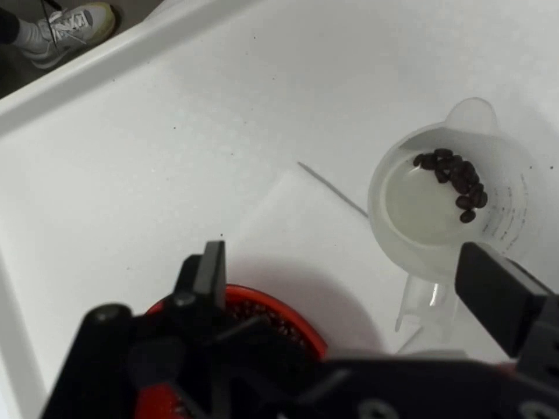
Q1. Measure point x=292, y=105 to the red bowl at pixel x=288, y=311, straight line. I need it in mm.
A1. about 155 millimeters

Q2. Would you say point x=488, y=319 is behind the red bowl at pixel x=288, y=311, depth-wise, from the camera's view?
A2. nope

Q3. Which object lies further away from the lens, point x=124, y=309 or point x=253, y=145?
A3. point x=253, y=145

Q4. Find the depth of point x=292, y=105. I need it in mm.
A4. about 329 millimeters

